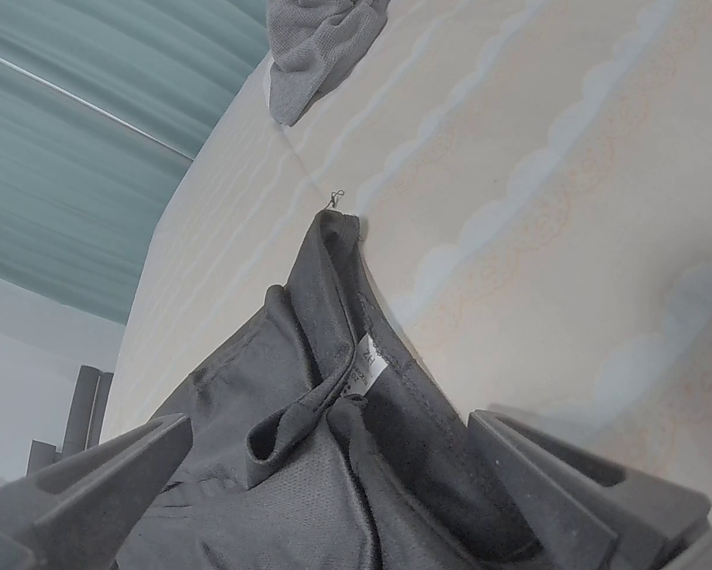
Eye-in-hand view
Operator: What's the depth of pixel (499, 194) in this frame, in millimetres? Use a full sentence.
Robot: In camera coordinates, pixel (499, 194) has a depth of 122 mm.
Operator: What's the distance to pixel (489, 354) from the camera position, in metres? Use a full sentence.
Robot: Looking through the camera, pixel (489, 354) is about 0.105 m away.
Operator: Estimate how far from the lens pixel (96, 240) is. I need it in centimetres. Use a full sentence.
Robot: The camera is separated from pixel (96, 240) by 156.3 cm.
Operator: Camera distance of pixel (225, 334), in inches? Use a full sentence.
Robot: Measured from the camera, pixel (225, 334) is 10.1 in away.
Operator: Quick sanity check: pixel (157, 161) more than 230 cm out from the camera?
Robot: Nope
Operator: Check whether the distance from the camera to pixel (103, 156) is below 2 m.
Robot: Yep
